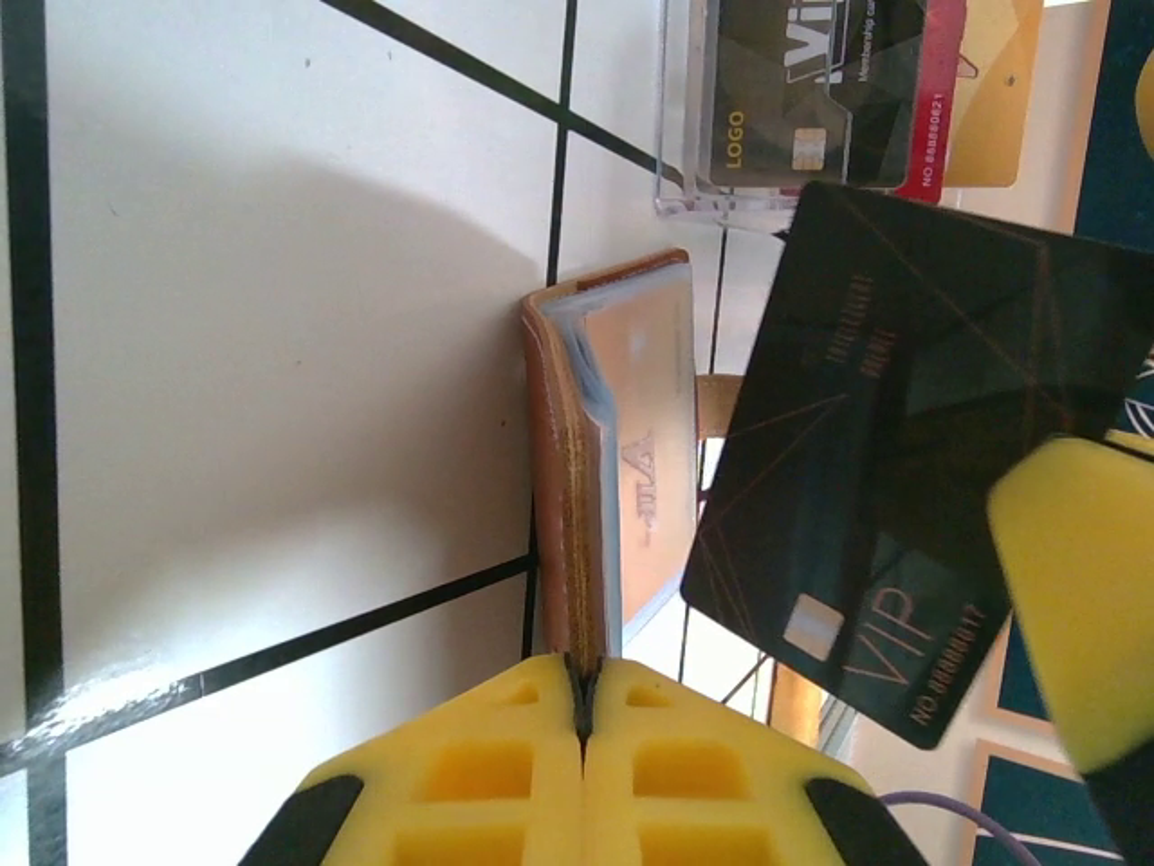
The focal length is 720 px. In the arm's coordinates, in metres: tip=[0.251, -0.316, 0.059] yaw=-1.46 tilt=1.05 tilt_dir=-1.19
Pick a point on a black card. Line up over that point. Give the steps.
Black card: pixel (902, 415)
Spot straight below the gripper: (329, 607)
Error right in the image ≈ 0.051 m
Error up in the image ≈ 0.032 m
Image right, in the arm's axes = (cos(yaw), sin(yaw)) = (cos(-1.46), sin(-1.46)) = (0.111, -0.994)
Image up, in the arm's axes = (-sin(yaw), cos(yaw)) = (0.994, 0.111)
Move = error right × image right + error up × image up = 0.051 × (0.111, -0.994) + 0.032 × (0.994, 0.111) = (0.037, -0.047) m
Goal = tip + move = (0.251, -0.316) + (0.037, -0.047) = (0.288, -0.363) m
Distance to move = √(0.037² + (-0.047)²) = 0.060 m
Lined up to begin with (within 0.02 m)? 0.060 ≥ 0.02, so no
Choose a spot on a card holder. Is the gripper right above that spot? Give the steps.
Card holder: pixel (641, 415)
Spot straight below the gripper: (329, 607)
Error right in the image ≈ 0.086 m
Error up in the image ≈ 0.020 m
Image right, in the arm's axes = (cos(yaw), sin(yaw)) = (cos(-1.46), sin(-1.46)) = (0.111, -0.994)
Image up, in the arm's axes = (-sin(yaw), cos(yaw)) = (0.994, 0.111)
Move = error right × image right + error up × image up = 0.086 × (0.111, -0.994) + 0.020 × (0.994, 0.111) = (0.029, -0.083) m
Goal = tip + move = (0.251, -0.316) + (0.029, -0.083) = (0.280, -0.399) m
Distance to move = √(0.029² + (-0.083)²) = 0.088 m
Lined up (within 0.02 m)? 0.088 ≥ 0.02, so no
